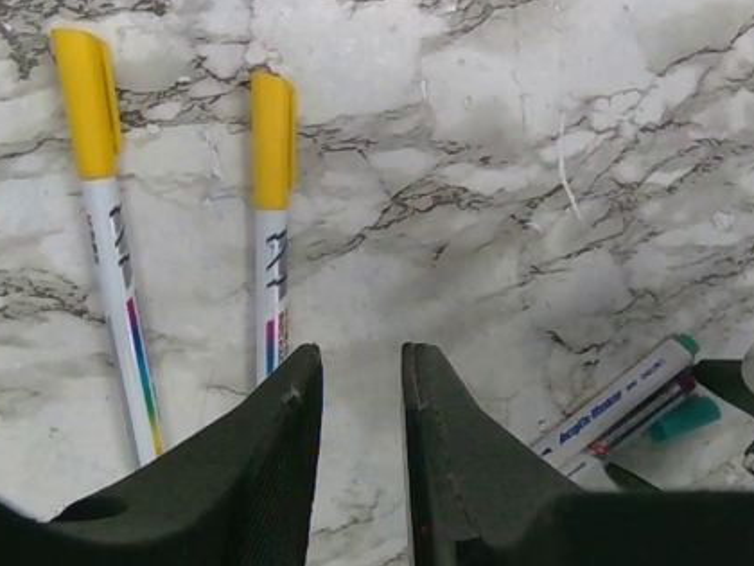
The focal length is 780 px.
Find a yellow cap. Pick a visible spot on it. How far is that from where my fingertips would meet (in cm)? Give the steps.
Where the fingertips would meet: pixel (362, 360), depth ≈ 14.9 cm
Yellow cap: pixel (83, 60), depth ≈ 21.5 cm
Forward = object depth - fingertip depth = 21.5 - 14.9 = 6.6 cm
Right of the fingertips ≈ -8.1 cm
Down from the fingertips ≈ -7.5 cm
Total distance = √(forward² + right² + down²) = √(6.6² + (-8.1)² + (-7.5)²) = 12.9 cm
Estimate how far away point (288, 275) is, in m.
0.260
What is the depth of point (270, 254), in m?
0.251
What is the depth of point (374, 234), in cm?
26.9
